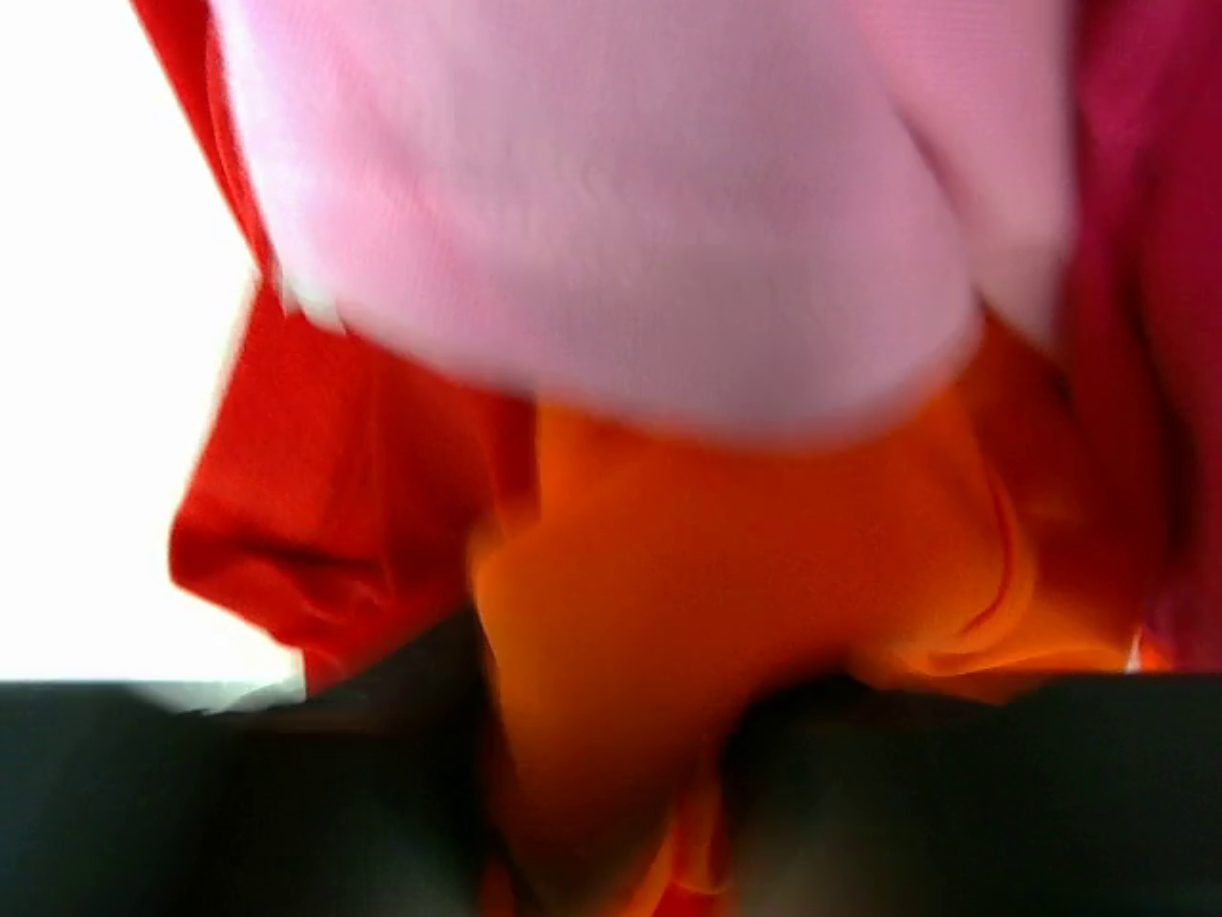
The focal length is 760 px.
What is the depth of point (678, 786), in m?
0.08
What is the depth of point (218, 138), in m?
0.11
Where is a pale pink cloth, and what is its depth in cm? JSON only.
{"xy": [718, 218], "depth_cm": 6.5}
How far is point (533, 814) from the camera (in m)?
0.08
